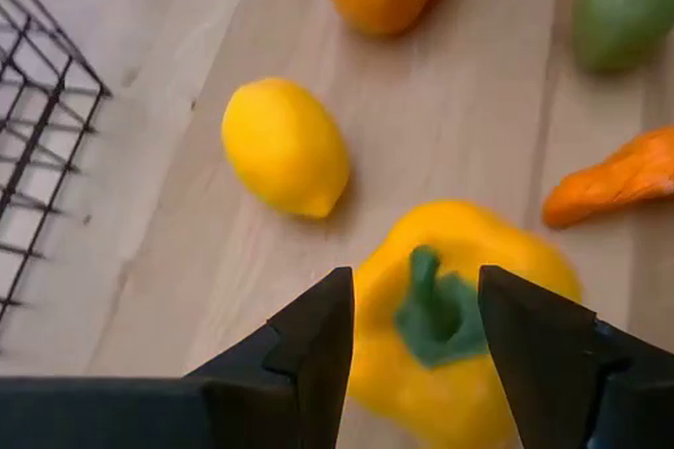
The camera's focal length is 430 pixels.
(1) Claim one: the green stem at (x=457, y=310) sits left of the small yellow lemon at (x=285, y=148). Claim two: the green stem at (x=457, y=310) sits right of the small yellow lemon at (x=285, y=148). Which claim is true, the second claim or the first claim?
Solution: the second claim
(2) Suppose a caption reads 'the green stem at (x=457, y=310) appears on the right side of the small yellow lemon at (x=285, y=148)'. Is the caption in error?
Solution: no
